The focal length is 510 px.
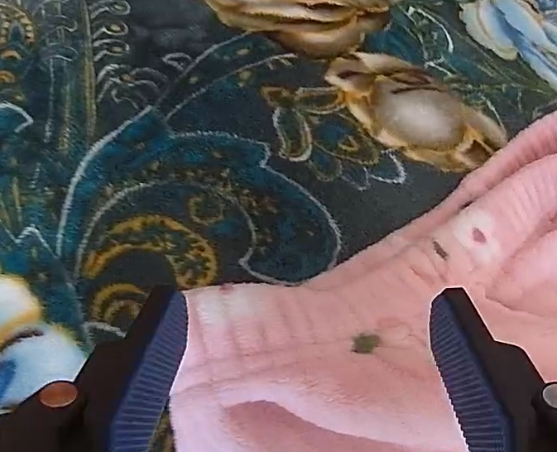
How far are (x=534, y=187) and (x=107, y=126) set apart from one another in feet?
0.716

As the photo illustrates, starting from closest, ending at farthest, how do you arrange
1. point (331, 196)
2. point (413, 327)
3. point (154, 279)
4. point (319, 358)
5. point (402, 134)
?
point (319, 358), point (413, 327), point (154, 279), point (331, 196), point (402, 134)

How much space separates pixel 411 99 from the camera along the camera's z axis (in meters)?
0.302

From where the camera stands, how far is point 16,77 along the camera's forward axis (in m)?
0.234

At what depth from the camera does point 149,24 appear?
0.913 ft

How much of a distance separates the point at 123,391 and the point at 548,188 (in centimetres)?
23.2

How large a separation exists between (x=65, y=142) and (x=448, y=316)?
19.3 centimetres

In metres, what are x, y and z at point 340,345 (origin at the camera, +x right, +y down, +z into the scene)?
(0.020, 0.040, 0.163)

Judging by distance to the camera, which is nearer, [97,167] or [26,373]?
[26,373]

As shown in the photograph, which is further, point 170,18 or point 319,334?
point 170,18

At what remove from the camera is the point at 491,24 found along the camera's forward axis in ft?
1.213

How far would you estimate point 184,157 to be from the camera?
0.241m

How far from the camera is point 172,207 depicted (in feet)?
0.741

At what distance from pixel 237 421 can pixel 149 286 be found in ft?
0.256

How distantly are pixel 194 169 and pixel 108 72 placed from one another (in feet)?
0.249

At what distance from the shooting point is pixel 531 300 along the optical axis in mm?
227

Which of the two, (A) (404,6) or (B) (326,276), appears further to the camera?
(A) (404,6)

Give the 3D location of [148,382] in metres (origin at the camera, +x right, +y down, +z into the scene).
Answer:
(-0.025, 0.030, 0.092)

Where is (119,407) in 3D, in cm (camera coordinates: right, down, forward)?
(-2.6, 3.1, 7.8)

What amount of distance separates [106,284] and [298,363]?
0.299 feet

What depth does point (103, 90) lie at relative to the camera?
0.246 metres

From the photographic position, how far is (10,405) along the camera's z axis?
16.4cm

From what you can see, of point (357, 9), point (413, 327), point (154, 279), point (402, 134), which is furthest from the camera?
point (357, 9)
